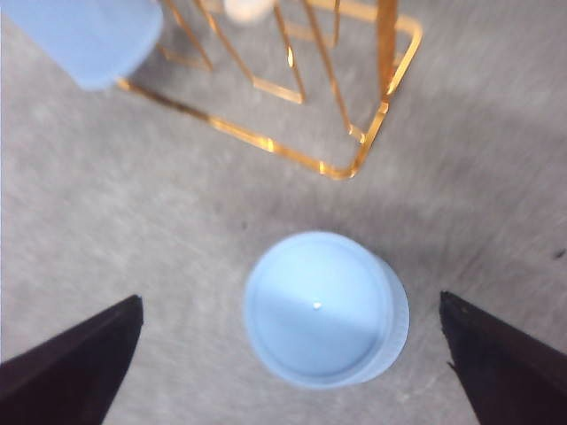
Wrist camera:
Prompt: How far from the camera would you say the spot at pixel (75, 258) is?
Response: 0.296 metres from the camera.

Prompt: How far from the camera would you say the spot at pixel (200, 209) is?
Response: 0.287 metres from the camera.

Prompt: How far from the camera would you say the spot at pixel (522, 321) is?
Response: 0.230 metres from the camera.

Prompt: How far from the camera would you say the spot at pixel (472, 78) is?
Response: 0.272 metres from the camera.

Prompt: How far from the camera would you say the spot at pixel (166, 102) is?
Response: 0.318 metres from the camera.

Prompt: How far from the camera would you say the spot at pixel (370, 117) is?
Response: 0.279 metres from the camera.

